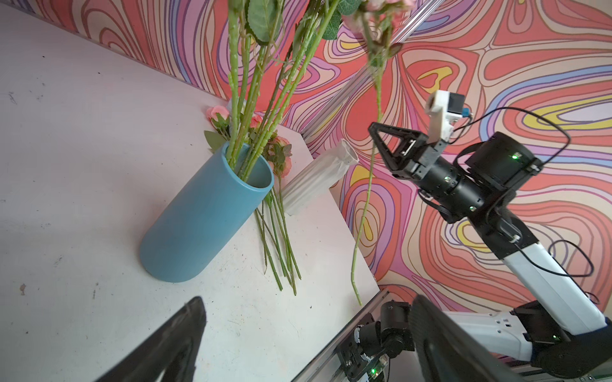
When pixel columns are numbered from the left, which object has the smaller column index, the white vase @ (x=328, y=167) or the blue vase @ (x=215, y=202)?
The blue vase.
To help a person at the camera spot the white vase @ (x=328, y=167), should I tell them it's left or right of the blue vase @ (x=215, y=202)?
Right.
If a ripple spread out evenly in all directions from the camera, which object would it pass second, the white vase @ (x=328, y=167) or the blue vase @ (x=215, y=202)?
The white vase.
